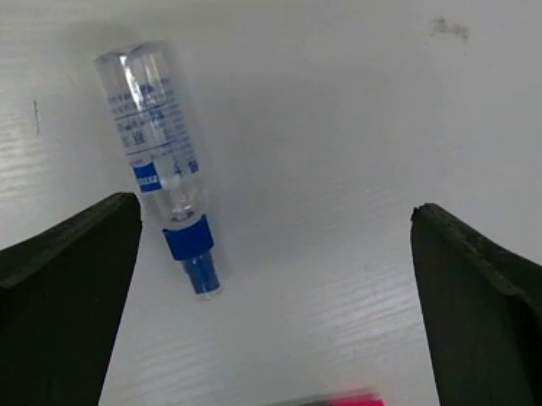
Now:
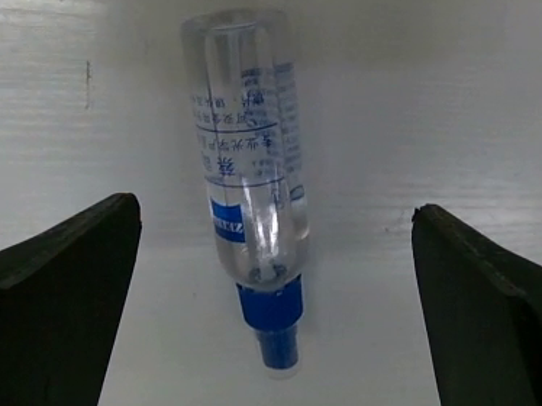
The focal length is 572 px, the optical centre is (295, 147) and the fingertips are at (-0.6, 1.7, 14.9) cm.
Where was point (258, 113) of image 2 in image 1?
[154, 108]
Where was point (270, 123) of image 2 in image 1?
[164, 115]
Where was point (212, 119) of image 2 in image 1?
[124, 109]
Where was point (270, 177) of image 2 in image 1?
[171, 148]
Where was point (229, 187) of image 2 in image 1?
[143, 152]
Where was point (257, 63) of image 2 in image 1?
[148, 77]
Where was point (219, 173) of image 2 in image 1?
[135, 144]
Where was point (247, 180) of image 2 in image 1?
[154, 147]
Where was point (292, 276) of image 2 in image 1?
[199, 215]
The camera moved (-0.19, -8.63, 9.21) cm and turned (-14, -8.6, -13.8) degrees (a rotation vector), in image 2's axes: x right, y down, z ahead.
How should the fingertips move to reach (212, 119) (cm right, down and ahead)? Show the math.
Same point in image 1: (124, 109)
Lens distortion: small
Without the rotation = (124, 109) rotated by (14, 8.6, 13.8) degrees = (238, -63)
Parallax in y = -63 - 119 = -182 px
Pixels from centre = -63 - 147 = -210 px
Depth = (focal length · move down - pixels from centre · move ahead) / parallax = (572 · (-8.63) - (-210) · 9.21) / (-182) = (-4936.36 - (-1934.1)) / (-182) = -3002.26 / (-182) = 16.5 cm
Right of the camera = (x - centre x) · depth / focal length = (212 - 295) · 16.5 / 572 = -2.4 cm
Down from the camera = (y - centre y) · depth / focal length = (119 - 147) · 16.5 / 572 = -0.8 cm
From the fingertips = (right, down, depth) - fingertips = (-2.4, -0.8, 16.5) - (-0.6, 1.7, 14.9) = (-1.8, -2.5, 1.6) cm
Between the fingers? no
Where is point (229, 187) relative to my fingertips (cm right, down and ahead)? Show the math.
Same point in image 1: (143, 152)
Lens distortion: small
Without the rotation = (143, 152) rotated by (14, 8.6, 13.8) degrees = (248, -14)
Parallax in y = -14 - 187 = -201 px
Pixels from centre = -14 - 147 = -161 px
Depth = (focal length · move down - pixels from centre · move ahead) / parallax = (572 · (-8.63) - (-161) · 9.21) / (-201) = (-4936.36 - (-1482.81)) / (-201) = -3453.55 / (-201) = 17.2 cm
Right of the camera = (x - centre x) · depth / focal length = (229 - 295) · 17.2 / 572 = -2.0 cm
Down from the camera = (y - centre y) · depth / focal length = (187 - 147) · 17.2 / 572 = 1.2 cm
From the fingertips = (right, down, depth) - fingertips = (-2.0, 1.2, 17.2) - (-0.6, 1.7, 14.9) = (-1.4, -0.5, 2.3) cm
Between the fingers? no
